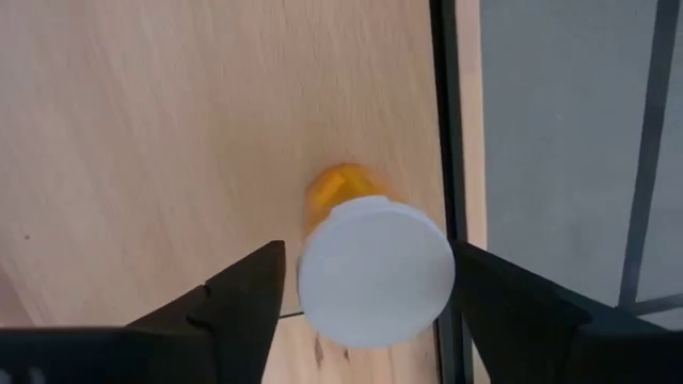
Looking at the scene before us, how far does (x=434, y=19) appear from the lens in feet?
0.490

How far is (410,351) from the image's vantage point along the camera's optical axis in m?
0.253

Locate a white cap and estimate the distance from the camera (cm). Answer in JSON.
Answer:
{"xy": [375, 266], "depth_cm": 9.5}

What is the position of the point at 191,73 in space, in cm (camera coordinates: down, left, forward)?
(-4.9, 6.0, 13.9)

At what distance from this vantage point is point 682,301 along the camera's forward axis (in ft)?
4.523

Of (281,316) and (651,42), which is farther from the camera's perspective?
(651,42)

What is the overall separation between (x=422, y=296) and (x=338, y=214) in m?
0.034

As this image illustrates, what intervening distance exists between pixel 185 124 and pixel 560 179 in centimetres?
126.9

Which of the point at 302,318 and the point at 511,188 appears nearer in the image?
the point at 302,318

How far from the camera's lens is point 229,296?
6.9 cm

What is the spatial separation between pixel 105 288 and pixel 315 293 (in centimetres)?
12.8

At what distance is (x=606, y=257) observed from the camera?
1.264 meters

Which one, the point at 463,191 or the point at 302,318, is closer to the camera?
the point at 463,191

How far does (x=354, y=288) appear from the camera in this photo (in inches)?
3.78

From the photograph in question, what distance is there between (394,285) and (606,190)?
140.0 cm

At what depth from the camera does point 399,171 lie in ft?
0.534

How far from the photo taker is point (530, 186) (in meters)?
1.126

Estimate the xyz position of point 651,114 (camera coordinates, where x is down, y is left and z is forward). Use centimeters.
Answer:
(-25.7, -99.8, 109.8)
